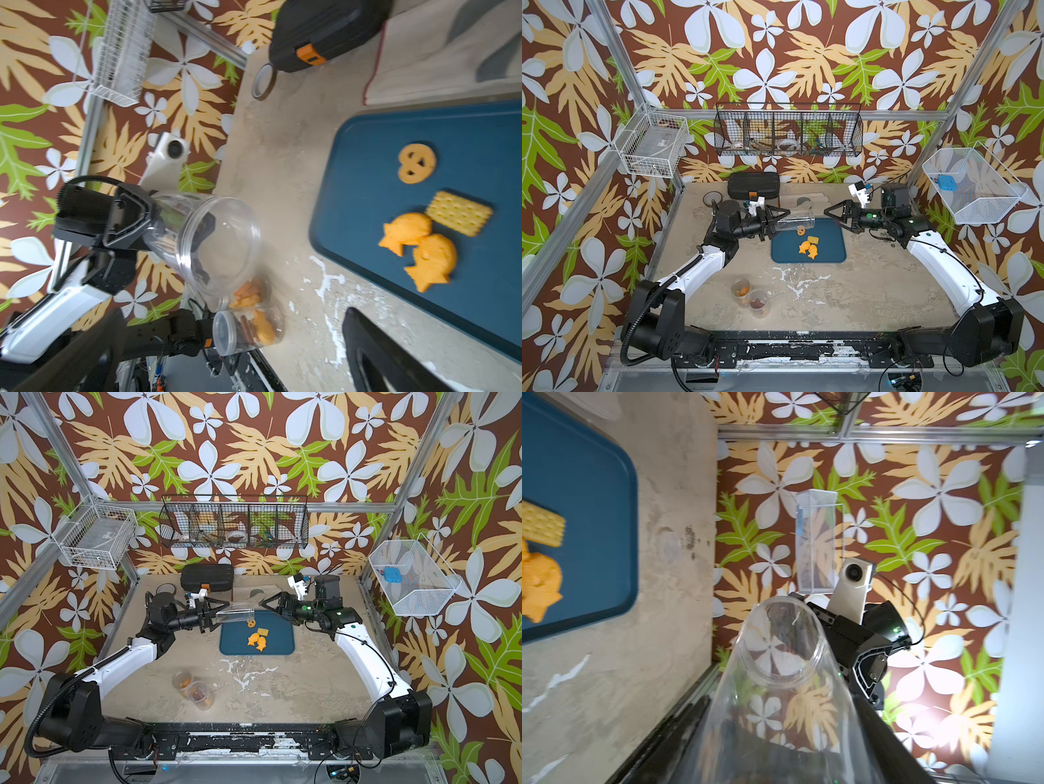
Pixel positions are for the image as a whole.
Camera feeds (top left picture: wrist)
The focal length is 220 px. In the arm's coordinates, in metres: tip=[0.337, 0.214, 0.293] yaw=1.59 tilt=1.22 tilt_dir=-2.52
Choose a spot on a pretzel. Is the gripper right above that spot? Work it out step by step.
Pretzel: at (417, 162)
Spot straight below the gripper: (453, 311)
Gap right in the picture ≈ 0.017 m (measured in the arm's xy plane; from this camera angle, the point appears left of the landing spot)
Gap up in the picture ≈ 0.159 m
Picture right, in the arm's axes = (cos(yaw), sin(yaw)) = (cos(1.59), sin(1.59)) = (-0.019, 1.000)
Picture up, in the arm's axes = (-sin(yaw), cos(yaw)) = (-1.000, -0.019)
Move = gap right × picture right + gap up × picture up = 0.017 × (-0.019, 1.000) + 0.159 × (-1.000, -0.019) = (-0.159, 0.014) m
New position = tip + move = (0.337, 0.214) + (-0.159, 0.014) = (0.178, 0.228) m
Distance to move = √((-0.159)² + 0.014²) = 0.160 m
Lined up (within 0.02 m)? 0.160 ≥ 0.02, so no
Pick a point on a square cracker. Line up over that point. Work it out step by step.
Square cracker: at (459, 212)
Spot straight below the gripper: (453, 311)
Gap right in the picture ≈ 0.037 m
Gap up in the picture ≈ 0.089 m
Picture right, in the arm's axes = (cos(yaw), sin(yaw)) = (cos(1.59), sin(1.59)) = (-0.019, 1.000)
Picture up, in the arm's axes = (-sin(yaw), cos(yaw)) = (-1.000, -0.019)
Move = gap right × picture right + gap up × picture up = 0.037 × (-0.019, 1.000) + 0.089 × (-1.000, -0.019) = (-0.090, 0.035) m
New position = tip + move = (0.337, 0.214) + (-0.090, 0.035) = (0.247, 0.249) m
Distance to move = √((-0.090)² + 0.035²) = 0.097 m
Already lined up (within 0.02 m)? 0.097 ≥ 0.02, so no
